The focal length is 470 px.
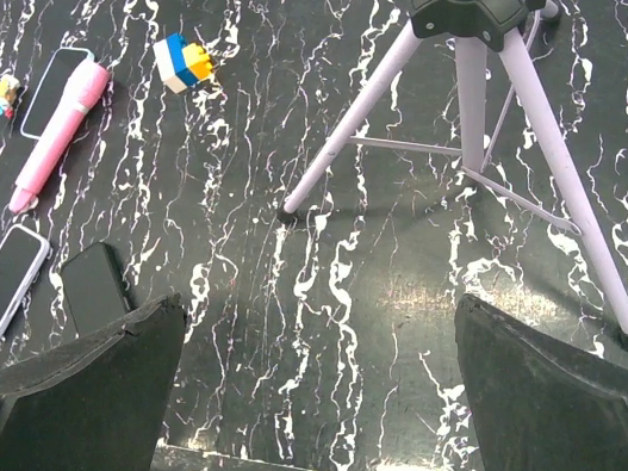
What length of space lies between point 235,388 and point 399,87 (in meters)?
0.381

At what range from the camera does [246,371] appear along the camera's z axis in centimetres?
49.9

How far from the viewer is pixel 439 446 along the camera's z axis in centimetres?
42.1

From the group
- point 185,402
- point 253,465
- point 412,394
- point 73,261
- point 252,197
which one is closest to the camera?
point 412,394

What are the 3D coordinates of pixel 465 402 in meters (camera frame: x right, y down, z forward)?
(0.140, 0.154, 0.424)

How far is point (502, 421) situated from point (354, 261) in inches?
15.24

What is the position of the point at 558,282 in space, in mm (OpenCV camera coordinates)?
(227, 43, 427)

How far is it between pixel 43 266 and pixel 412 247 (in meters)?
0.490

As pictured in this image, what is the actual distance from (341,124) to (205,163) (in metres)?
0.280

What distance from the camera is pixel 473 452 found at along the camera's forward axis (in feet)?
1.347

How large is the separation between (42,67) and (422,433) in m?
0.765

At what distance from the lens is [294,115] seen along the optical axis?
0.570 m

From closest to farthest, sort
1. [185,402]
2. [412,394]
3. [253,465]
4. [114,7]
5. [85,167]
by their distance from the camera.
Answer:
[412,394] → [253,465] → [185,402] → [85,167] → [114,7]

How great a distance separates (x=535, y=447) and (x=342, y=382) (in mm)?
388

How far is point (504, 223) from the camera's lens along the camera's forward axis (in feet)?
1.501

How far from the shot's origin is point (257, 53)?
615mm

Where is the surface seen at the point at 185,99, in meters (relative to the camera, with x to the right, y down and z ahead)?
(-0.173, -0.182, 0.632)

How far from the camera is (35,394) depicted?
0.241 ft

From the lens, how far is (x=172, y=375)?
0.139 m

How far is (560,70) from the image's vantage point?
48.4 cm

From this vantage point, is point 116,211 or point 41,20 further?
point 41,20

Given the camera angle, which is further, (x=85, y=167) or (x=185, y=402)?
(x=85, y=167)

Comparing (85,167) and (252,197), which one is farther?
(85,167)
